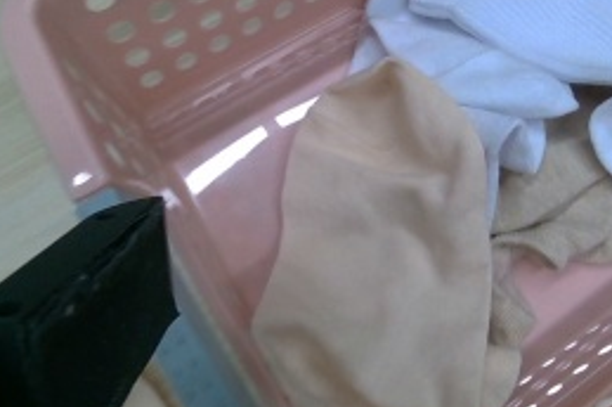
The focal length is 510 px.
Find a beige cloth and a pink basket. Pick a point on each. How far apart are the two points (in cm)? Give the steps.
Beige cloth: pixel (391, 332), depth ≈ 17.4 cm
Pink basket: pixel (183, 31), depth ≈ 18.7 cm
Offset across the image ≈ 13.0 cm
Depth offset = 18.7 - 17.4 = 1.3 cm
Straight-line distance = √(offset across the image² + depth offset²) = √(13.0² + 1.3²) = 13.1 cm
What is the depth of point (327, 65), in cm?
22.9
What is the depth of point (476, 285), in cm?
17.5
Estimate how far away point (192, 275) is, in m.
0.131
